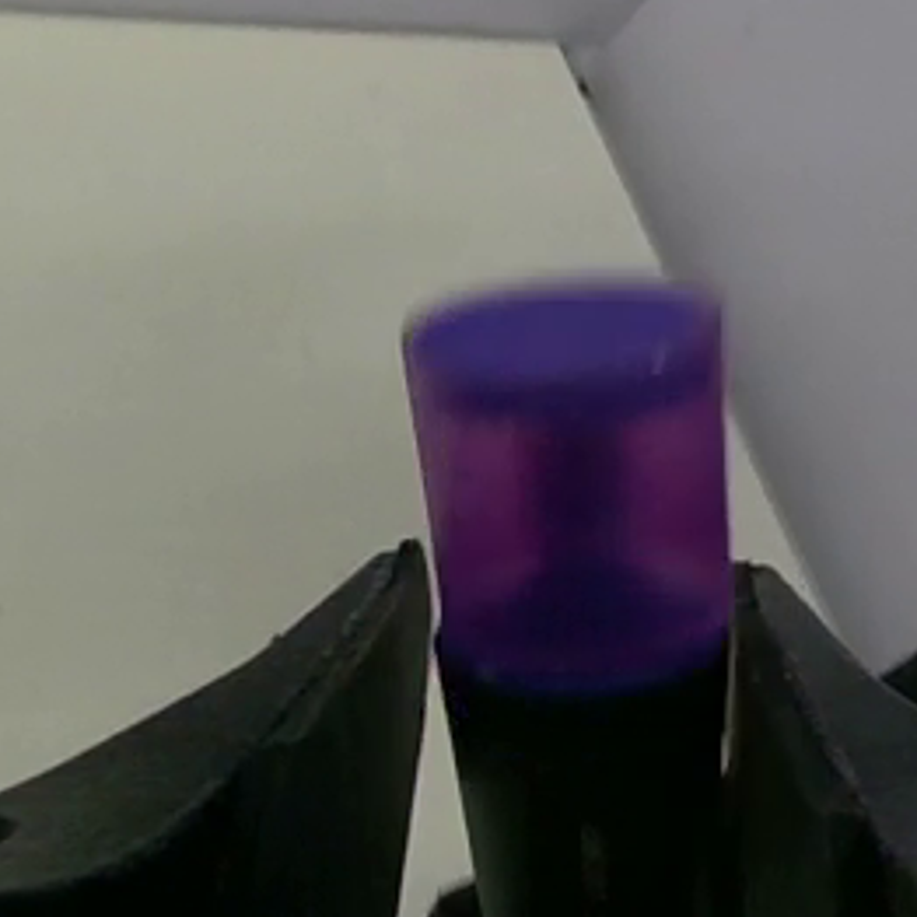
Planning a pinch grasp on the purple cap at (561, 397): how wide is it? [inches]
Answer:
Looks like 1.0 inches.
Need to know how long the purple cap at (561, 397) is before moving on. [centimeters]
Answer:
About 3.5 centimeters, I think.
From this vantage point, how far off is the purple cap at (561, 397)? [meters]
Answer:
I'd estimate 0.105 meters.
